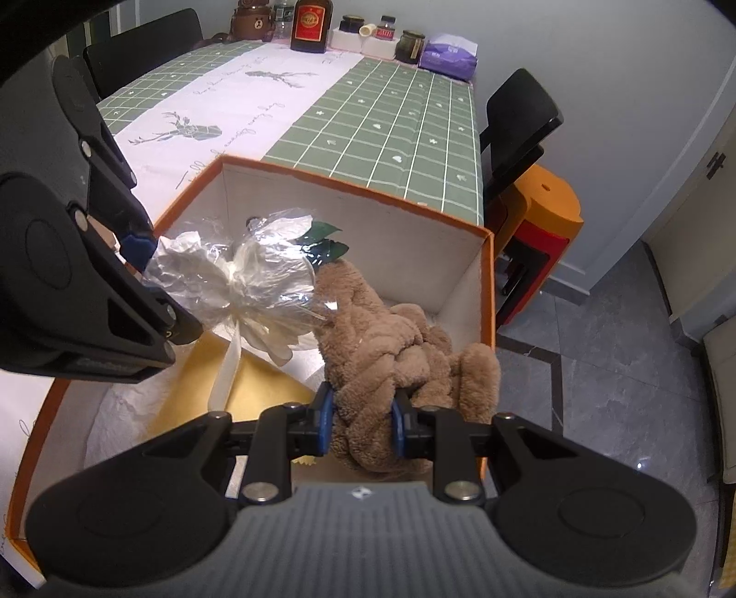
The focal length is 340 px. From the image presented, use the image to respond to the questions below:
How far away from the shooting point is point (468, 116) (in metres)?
0.613

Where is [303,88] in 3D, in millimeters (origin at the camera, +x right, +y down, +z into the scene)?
(-113, -431, 565)

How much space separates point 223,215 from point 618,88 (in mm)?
1146

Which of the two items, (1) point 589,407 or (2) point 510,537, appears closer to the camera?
(2) point 510,537

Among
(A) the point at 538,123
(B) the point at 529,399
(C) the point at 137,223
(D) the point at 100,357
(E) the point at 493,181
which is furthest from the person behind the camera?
(B) the point at 529,399

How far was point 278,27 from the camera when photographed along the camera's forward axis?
745 mm

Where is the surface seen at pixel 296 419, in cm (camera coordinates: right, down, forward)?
(-2.0, 3.3, 9.9)

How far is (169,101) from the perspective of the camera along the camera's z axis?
0.487 m

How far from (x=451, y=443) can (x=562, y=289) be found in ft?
5.268

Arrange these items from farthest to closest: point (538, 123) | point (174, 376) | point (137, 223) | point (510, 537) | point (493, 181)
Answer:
point (493, 181), point (538, 123), point (174, 376), point (137, 223), point (510, 537)

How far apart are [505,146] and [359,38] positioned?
22.08 inches

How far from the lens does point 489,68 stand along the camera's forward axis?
0.774m

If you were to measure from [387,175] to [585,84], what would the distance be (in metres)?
0.854

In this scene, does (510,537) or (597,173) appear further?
(597,173)

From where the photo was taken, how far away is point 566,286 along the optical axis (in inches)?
54.46

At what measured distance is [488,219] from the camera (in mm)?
929

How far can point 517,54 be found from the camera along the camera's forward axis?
711 mm

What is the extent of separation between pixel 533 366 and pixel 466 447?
1.325 meters

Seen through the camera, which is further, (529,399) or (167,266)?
(529,399)

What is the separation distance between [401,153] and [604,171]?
93.4 centimetres

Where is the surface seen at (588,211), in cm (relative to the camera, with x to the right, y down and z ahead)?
(85.8, -37.1, 106.7)

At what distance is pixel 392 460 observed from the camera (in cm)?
12.1

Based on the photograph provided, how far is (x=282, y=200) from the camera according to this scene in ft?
0.830
